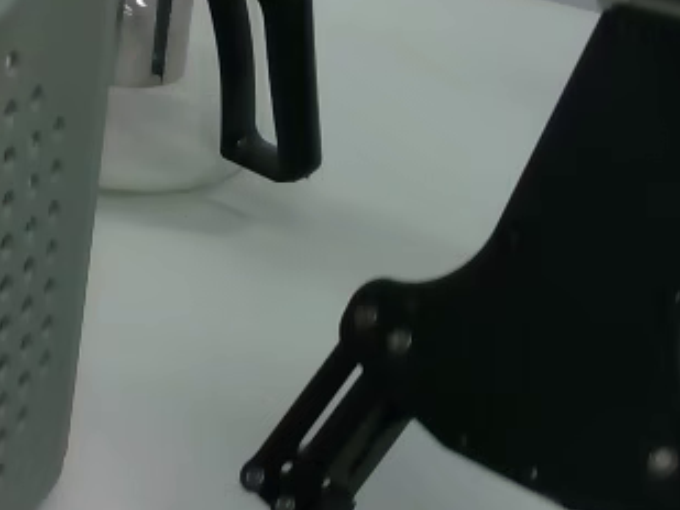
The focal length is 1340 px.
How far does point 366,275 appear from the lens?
0.503 metres

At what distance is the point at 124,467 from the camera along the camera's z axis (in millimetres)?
381

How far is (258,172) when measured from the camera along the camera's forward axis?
0.526 m

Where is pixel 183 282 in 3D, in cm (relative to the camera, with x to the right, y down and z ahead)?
(-5.6, 1.0, 47.8)

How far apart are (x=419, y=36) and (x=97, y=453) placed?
1.426 feet

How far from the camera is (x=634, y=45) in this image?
25.7cm

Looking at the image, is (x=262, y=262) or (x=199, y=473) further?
(x=262, y=262)

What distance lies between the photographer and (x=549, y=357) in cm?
25.1

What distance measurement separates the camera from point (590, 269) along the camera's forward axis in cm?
25.1

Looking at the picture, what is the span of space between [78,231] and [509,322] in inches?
4.53

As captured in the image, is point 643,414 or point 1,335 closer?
point 643,414

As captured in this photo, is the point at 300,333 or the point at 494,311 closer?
the point at 494,311

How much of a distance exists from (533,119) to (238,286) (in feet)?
0.811

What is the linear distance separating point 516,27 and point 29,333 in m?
0.546

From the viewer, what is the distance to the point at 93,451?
385mm

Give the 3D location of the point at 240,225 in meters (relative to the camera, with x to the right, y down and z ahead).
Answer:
(-0.039, -0.012, 0.524)

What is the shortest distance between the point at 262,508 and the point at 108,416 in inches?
2.34

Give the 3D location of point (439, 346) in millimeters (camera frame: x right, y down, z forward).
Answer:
(19, 18, 260)

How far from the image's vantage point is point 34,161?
286mm

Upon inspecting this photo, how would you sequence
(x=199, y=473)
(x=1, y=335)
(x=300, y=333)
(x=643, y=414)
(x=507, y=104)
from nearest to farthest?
(x=643, y=414) < (x=1, y=335) < (x=199, y=473) < (x=300, y=333) < (x=507, y=104)

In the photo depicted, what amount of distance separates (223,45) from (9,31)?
0.841ft

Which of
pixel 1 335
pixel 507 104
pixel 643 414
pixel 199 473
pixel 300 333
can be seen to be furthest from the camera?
pixel 507 104

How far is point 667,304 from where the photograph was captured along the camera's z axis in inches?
9.66
